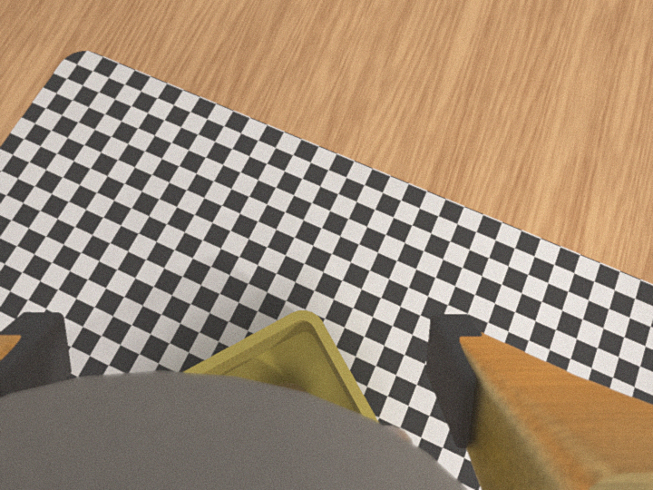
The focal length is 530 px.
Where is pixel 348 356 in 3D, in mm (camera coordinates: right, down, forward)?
(10, 51, 245)

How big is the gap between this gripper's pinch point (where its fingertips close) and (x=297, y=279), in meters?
0.15

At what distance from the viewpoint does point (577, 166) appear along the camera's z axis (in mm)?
276

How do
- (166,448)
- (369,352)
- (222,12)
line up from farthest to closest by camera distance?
(222,12), (369,352), (166,448)

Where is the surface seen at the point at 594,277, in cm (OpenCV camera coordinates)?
(13.0, 1.6, 25.7)

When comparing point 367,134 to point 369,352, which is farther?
point 367,134

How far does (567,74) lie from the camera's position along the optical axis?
0.29m

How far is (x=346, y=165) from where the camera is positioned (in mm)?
274

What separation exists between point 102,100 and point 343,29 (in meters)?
0.14

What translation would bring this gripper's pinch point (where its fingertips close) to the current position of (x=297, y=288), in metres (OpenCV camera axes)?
(0.001, 0.001, 0.149)

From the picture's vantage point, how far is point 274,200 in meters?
0.27

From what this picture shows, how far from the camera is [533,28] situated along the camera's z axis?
303 millimetres

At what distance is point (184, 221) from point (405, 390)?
0.13 m

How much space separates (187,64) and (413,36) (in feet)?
0.42

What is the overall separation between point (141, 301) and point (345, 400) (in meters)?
0.11

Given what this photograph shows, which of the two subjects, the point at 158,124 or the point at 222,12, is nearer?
the point at 158,124

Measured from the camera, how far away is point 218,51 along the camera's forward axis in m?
0.29

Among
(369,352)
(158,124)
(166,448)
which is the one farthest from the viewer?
(158,124)

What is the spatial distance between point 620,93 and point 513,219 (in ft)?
0.33

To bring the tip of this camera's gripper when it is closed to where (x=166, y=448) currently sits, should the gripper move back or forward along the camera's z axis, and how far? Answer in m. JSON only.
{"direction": "back", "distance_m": 0.075}

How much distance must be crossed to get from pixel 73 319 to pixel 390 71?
20.7cm

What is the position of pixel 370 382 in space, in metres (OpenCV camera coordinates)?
(0.020, 0.063, 0.241)

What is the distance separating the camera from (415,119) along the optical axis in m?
0.28

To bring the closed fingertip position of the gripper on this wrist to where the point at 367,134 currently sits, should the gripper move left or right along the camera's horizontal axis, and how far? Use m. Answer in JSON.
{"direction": "right", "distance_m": 0.037}

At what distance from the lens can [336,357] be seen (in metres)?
0.21

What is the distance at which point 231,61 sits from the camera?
0.963 feet

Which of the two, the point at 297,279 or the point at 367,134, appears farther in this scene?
the point at 367,134
